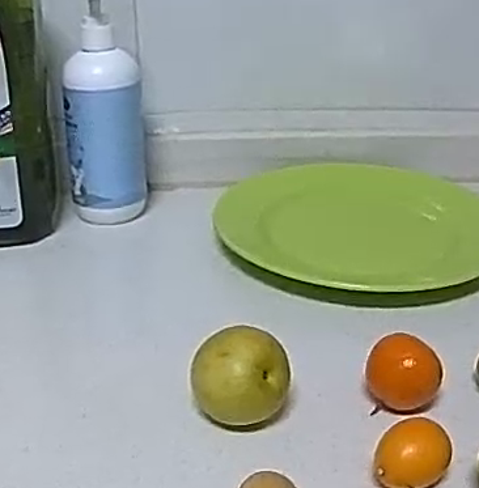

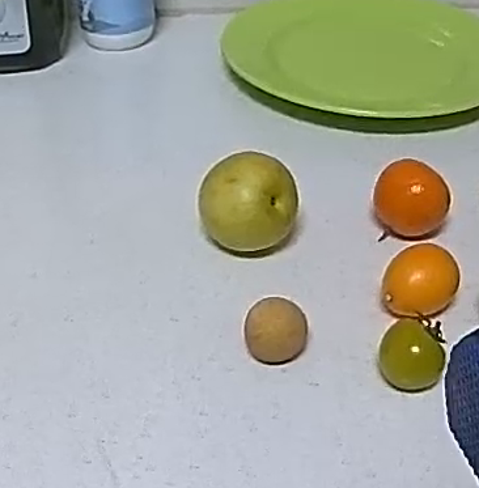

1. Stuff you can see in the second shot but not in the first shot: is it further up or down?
down
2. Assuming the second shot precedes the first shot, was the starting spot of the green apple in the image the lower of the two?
no
